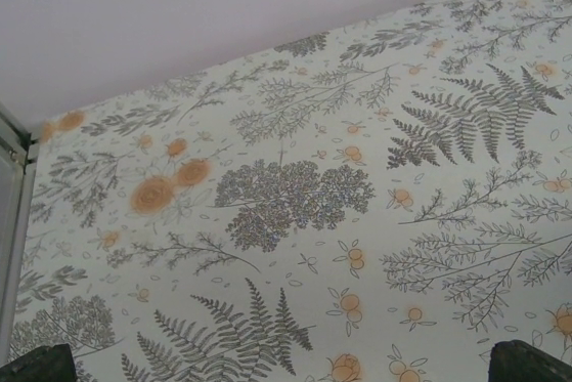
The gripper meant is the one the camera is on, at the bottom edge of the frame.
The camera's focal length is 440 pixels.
What lateral correction lines the TCP up with the floral cloth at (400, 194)?
A: 9 centimeters to the right B: 9 centimeters to the left
A

